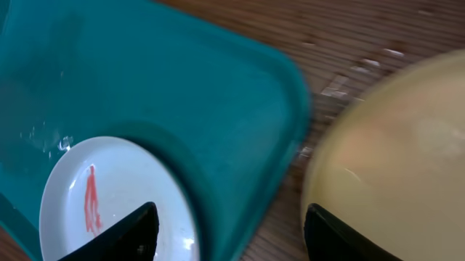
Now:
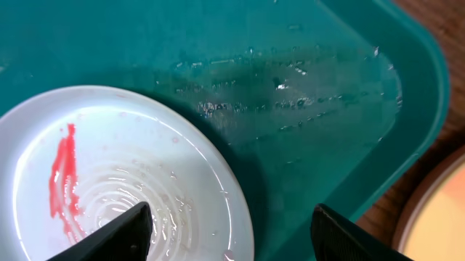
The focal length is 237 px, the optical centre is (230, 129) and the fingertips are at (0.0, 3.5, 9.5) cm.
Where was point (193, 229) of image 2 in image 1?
[168, 229]
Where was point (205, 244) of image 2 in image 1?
[177, 240]
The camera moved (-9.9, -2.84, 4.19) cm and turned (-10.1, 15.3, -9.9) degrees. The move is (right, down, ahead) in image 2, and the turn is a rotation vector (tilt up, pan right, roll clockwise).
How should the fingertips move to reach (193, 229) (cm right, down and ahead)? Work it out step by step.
Same point in image 1: (168, 229)
Lens distortion: small
Corrected for the turn = (168, 229) rotated by (10.1, -15.3, 9.9) degrees = (85, 173)
Parallax in x = 85 - 193 = -108 px
Pixels from centre = 85 - 230 = -145 px
Depth = (focal length * move right - pixels from centre * move ahead) / parallax = (237 * (-9.9) - (-145) * 4.19) / (-108) = (-2346.3 - (-607.55)) / (-108) = -1738.75 / (-108) = 16.1 cm
Right of the camera = (x - centre x) * depth / focal length = (193 - 230) * 16.1 / 237 = -2.5 cm
Down from the camera = (y - centre y) * depth / focal length = (229 - 129) * 16.1 / 237 = 6.8 cm
From the fingertips = (right, down, depth) - fingertips = (-2.5, 6.8, 16.1) - (0.0, 3.5, 9.5) = (-2.5, 3.3, 6.6) cm
Would closing now pinch that exact spot? no
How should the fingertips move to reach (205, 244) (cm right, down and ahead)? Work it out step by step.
Same point in image 1: (177, 240)
Lens distortion: small
Corrected for the turn = (177, 240) rotated by (10.1, -15.3, 9.9) degrees = (94, 185)
Parallax in x = 94 - 205 = -111 px
Pixels from centre = 94 - 230 = -136 px
Depth = (focal length * move right - pixels from centre * move ahead) / parallax = (237 * (-9.9) - (-136) * 4.19) / (-111) = (-2346.3 - (-569.84)) / (-111) = -1776.46 / (-111) = 16.0 cm
Right of the camera = (x - centre x) * depth / focal length = (205 - 230) * 16.0 / 237 = -1.7 cm
Down from the camera = (y - centre y) * depth / focal length = (244 - 129) * 16.0 / 237 = 7.8 cm
From the fingertips = (right, down, depth) - fingertips = (-1.7, 7.8, 16.0) - (0.0, 3.5, 9.5) = (-1.7, 4.3, 6.5) cm
Would closing now pinch that exact spot? no
